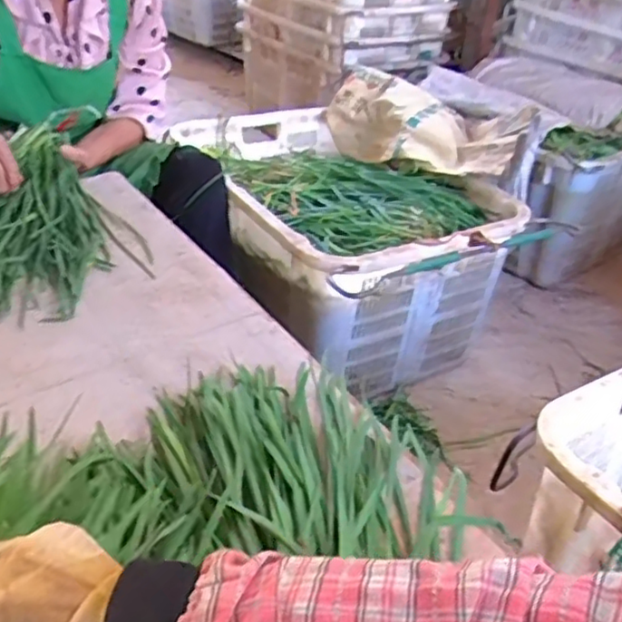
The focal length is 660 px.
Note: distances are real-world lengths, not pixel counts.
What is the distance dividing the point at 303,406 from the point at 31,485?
275 millimetres

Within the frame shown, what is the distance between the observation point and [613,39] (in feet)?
5.488

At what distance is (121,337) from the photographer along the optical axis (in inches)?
29.18

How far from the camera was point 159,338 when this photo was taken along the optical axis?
74.3cm

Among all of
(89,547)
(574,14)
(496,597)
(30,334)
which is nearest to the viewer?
(496,597)

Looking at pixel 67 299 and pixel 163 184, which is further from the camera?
pixel 163 184

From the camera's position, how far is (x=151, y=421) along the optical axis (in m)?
0.640

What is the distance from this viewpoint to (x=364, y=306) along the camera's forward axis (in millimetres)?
1059

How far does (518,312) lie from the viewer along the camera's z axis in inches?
58.50

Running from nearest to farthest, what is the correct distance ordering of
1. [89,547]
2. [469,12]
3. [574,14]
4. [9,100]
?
[89,547] → [9,100] → [574,14] → [469,12]

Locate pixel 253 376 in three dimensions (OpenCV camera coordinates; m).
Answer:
(-0.061, 0.069, 0.695)

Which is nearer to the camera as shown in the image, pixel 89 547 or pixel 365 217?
pixel 89 547

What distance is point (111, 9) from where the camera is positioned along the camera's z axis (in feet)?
3.574

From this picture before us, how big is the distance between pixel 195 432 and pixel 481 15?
172.8cm

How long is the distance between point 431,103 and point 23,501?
118.3 cm

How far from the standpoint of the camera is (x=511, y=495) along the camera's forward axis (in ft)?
3.312

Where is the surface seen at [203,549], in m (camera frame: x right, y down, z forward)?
(-0.080, 0.179, 0.494)

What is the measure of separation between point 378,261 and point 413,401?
14.27 inches

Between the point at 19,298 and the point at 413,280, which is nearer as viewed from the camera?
the point at 19,298

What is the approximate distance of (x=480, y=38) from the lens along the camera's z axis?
199.6cm

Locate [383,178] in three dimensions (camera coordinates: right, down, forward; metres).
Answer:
(0.139, -0.253, 1.258)

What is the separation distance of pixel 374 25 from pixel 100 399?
1521 mm

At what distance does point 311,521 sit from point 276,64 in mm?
1685
